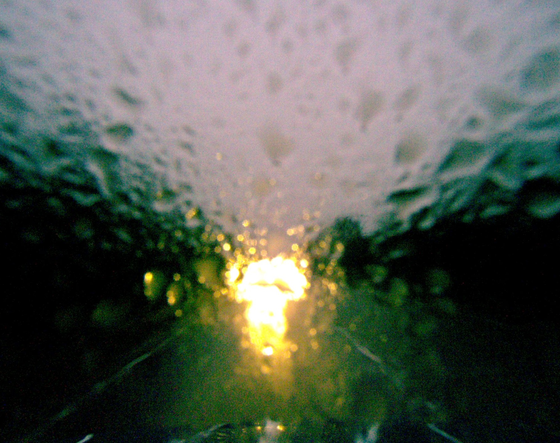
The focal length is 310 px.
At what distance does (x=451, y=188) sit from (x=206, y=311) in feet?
50.0

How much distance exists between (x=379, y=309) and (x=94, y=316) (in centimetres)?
1121

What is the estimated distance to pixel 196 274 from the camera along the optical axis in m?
29.7

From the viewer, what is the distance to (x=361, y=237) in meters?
40.0

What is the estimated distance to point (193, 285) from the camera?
27.0 metres

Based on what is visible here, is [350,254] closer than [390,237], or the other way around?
[390,237]

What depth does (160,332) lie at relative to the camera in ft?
25.5

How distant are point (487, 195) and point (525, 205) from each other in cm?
388

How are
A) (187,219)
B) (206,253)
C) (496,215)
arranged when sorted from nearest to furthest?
(496,215) < (206,253) < (187,219)

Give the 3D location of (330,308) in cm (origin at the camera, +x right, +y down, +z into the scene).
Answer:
(187, 328, 1122)

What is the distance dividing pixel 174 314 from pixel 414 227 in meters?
18.8

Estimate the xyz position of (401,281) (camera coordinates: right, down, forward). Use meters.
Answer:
(8.26, 4.14, 20.83)

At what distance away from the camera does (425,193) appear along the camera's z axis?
2350cm

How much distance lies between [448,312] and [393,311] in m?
1.66

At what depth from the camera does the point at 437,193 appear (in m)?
23.4

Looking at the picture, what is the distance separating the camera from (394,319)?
29.2 ft

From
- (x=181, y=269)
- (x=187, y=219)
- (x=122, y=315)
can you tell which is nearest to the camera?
(x=122, y=315)

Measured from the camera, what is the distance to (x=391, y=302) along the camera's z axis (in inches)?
500

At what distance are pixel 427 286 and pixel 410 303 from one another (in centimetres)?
601

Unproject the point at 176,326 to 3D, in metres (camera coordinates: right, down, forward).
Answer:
(-3.09, 3.09, 8.64)

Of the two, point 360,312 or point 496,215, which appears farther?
point 496,215

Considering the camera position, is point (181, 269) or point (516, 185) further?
point (181, 269)

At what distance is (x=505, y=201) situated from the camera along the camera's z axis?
16801mm
